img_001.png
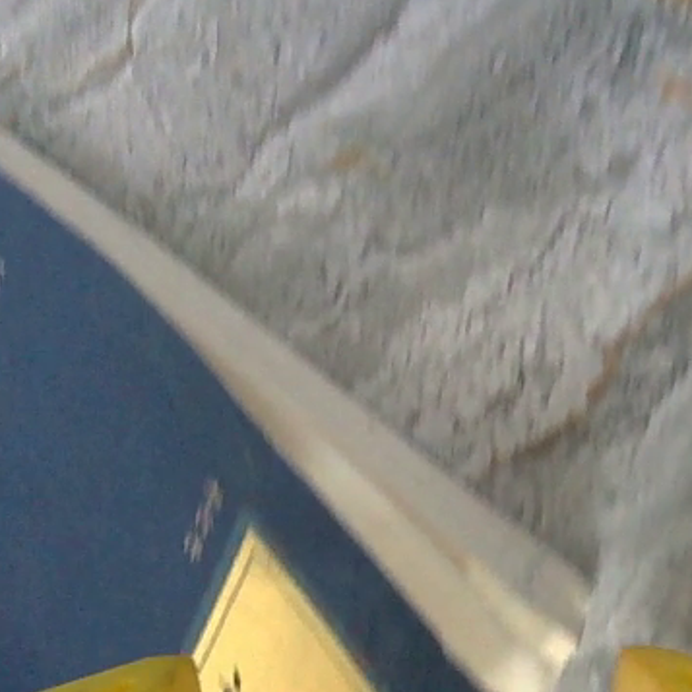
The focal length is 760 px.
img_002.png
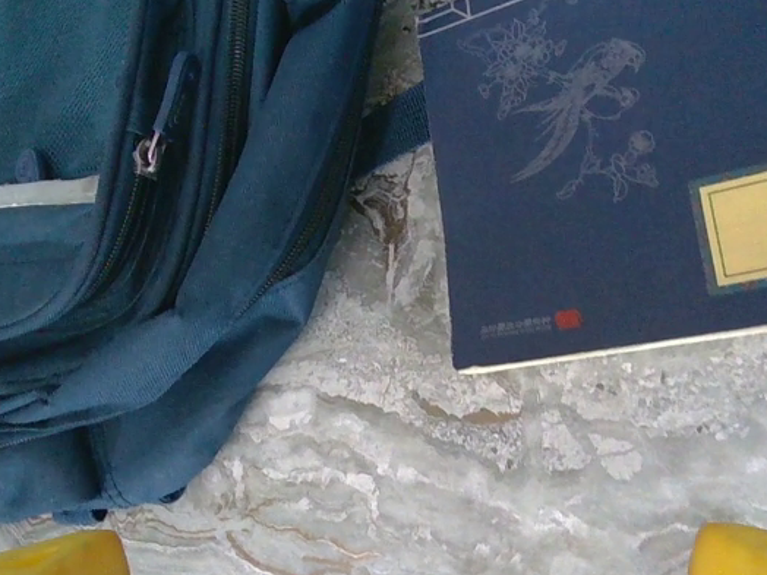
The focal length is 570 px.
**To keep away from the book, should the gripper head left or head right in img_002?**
left

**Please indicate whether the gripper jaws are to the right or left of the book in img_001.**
right

